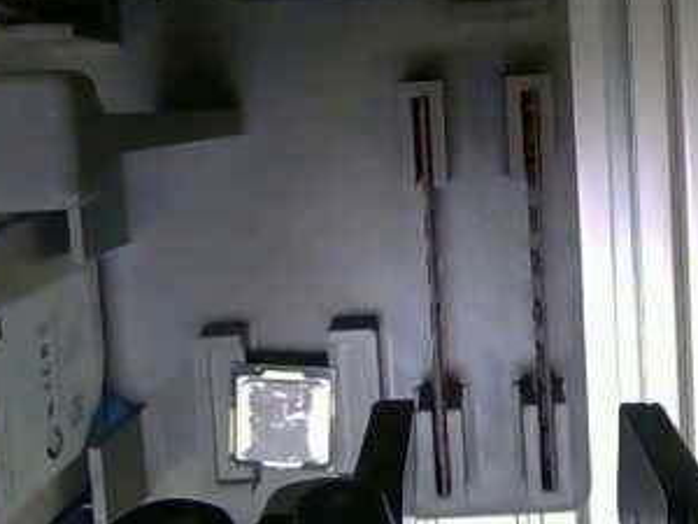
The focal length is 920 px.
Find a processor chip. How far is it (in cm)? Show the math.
Pixel: (280, 404)
Opposite edges: (233, 416), (331, 416)
Apparent size = 331 - 233 = 98 px
Actual size ~ 3.4 cm
Depth = focal length * actual size / apparent size = 920 * 3.4 / 98 = 31.9 cm
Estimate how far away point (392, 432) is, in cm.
14.0
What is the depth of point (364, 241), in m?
0.326
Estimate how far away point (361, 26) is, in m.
0.322
